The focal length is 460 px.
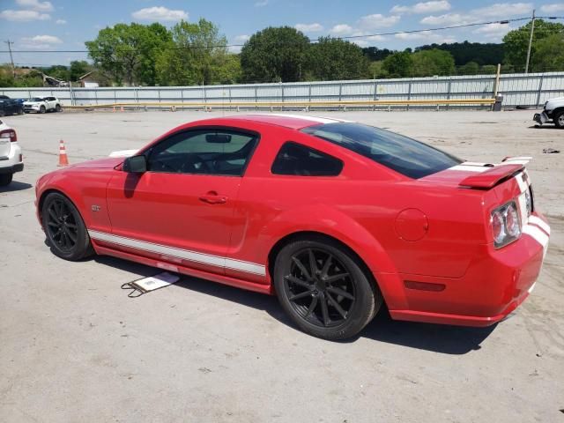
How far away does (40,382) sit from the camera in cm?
283

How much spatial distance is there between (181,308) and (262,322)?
2.33 ft

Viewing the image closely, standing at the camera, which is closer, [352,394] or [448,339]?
[352,394]

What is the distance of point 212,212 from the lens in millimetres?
3562

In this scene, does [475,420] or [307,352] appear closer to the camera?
[475,420]

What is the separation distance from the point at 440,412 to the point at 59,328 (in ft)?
8.92

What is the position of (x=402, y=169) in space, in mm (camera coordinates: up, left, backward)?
(278, -798, -3076)

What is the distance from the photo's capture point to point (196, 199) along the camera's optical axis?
364cm

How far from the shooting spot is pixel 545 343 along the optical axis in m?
3.13

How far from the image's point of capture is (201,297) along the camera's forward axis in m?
3.99

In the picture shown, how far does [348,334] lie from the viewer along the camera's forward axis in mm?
3135

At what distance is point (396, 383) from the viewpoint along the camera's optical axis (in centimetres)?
276

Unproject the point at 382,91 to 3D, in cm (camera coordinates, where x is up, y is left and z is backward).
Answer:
(904, -759, -3484)

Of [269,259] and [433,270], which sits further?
[269,259]

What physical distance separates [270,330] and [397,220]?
1286 mm

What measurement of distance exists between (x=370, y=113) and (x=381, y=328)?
29.9m

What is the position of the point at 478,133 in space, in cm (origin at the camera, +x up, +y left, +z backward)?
(281, -710, -1670)

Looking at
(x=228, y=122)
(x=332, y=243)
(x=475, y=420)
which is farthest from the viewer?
(x=228, y=122)

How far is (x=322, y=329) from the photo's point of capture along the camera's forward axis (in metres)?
3.23

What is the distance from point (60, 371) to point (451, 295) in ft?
8.13

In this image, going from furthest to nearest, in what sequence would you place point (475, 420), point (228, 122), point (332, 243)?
point (228, 122) > point (332, 243) > point (475, 420)

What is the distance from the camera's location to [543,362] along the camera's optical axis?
2.92m

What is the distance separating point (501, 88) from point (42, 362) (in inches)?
1365
